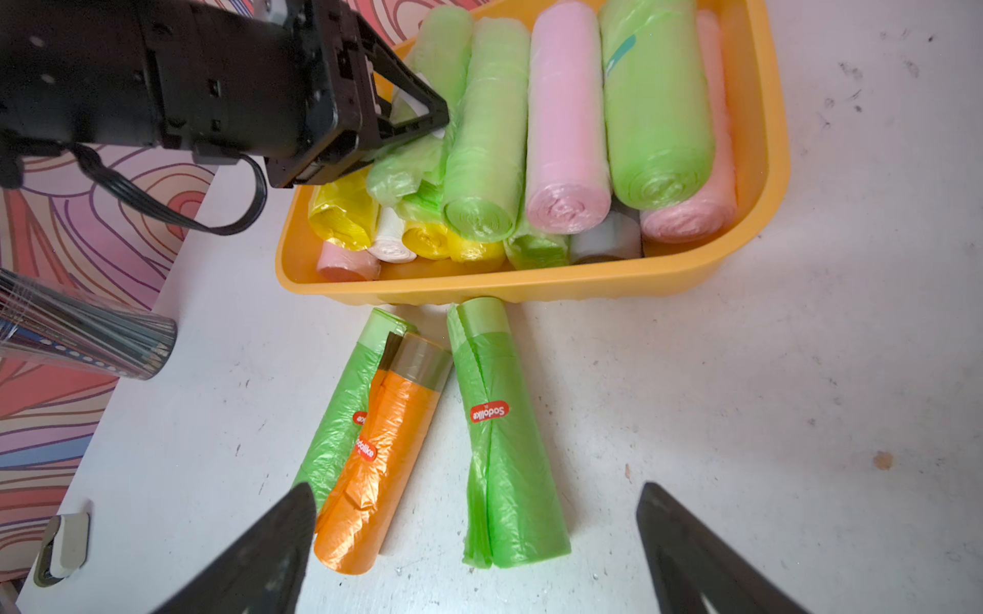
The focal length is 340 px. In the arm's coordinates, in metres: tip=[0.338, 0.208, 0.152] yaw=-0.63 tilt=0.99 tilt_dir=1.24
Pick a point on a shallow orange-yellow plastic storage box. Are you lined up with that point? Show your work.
Shallow orange-yellow plastic storage box: at (677, 267)
Spot straight below the gripper: (570, 496)
Offset right in the picture ≈ 0.074 m
Offset up in the picture ≈ 0.090 m
Picture right, in the arm's axes = (cos(yaw), sin(yaw)) = (cos(-0.63), sin(-0.63)) = (0.808, -0.589)
Picture up, in the arm's axes = (-sin(yaw), cos(yaw)) = (0.589, 0.808)
Move = offset right × picture right + offset up × picture up = 0.074 × (0.808, -0.589) + 0.090 × (0.589, 0.808) = (0.113, 0.029) m
Goal = tip + move = (0.338, 0.208) + (0.113, 0.029) = (0.451, 0.237) m
Distance to move = √(0.113² + 0.029²) = 0.117 m
Lined up (within 0.02 m)? 0.117 ≥ 0.02, so no
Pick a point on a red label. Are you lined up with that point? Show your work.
Red label: at (493, 410)
Spot straight below the gripper: (570, 496)
Offset right in the picture ≈ -0.033 m
Offset up in the picture ≈ 0.043 m
Picture right, in the arm's axes = (cos(yaw), sin(yaw)) = (cos(-0.63), sin(-0.63)) = (0.808, -0.589)
Picture up, in the arm's axes = (-sin(yaw), cos(yaw)) = (0.589, 0.808)
Move = offset right × picture right + offset up × picture up = -0.033 × (0.808, -0.589) + 0.043 × (0.589, 0.808) = (-0.001, 0.054) m
Goal = tip + move = (0.338, 0.208) + (-0.001, 0.054) = (0.337, 0.262) m
Distance to move = √((-0.001)² + 0.054²) = 0.054 m
Lined up (within 0.02 m)? 0.054 ≥ 0.02, so no
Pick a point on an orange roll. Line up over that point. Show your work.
Orange roll: at (363, 500)
Spot straight below the gripper: (570, 496)
Offset right in the picture ≈ -0.128 m
Offset up in the picture ≈ -0.003 m
Picture right, in the arm's axes = (cos(yaw), sin(yaw)) = (cos(-0.63), sin(-0.63)) = (0.808, -0.589)
Picture up, in the arm's axes = (-sin(yaw), cos(yaw)) = (0.589, 0.808)
Move = offset right × picture right + offset up × picture up = -0.128 × (0.808, -0.589) + (-0.003) × (0.589, 0.808) = (-0.105, 0.073) m
Goal = tip + move = (0.338, 0.208) + (-0.105, 0.073) = (0.233, 0.281) m
Distance to move = √((-0.105)² + 0.073²) = 0.128 m
Lined up before moving (within 0.02 m)? 0.128 ≥ 0.02, so no
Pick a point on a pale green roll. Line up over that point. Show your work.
Pale green roll: at (486, 162)
Spot straight below the gripper: (570, 496)
Offset right in the picture ≈ -0.012 m
Offset up in the picture ≈ 0.167 m
Picture right, in the arm's axes = (cos(yaw), sin(yaw)) = (cos(-0.63), sin(-0.63)) = (0.808, -0.589)
Picture up, in the arm's axes = (-sin(yaw), cos(yaw)) = (0.589, 0.808)
Move = offset right × picture right + offset up × picture up = -0.012 × (0.808, -0.589) + 0.167 × (0.589, 0.808) = (0.089, 0.142) m
Goal = tip + move = (0.338, 0.208) + (0.089, 0.142) = (0.427, 0.350) m
Distance to move = √(0.089² + 0.142²) = 0.168 m
Lined up before moving (within 0.02 m)? 0.168 ≥ 0.02, so no
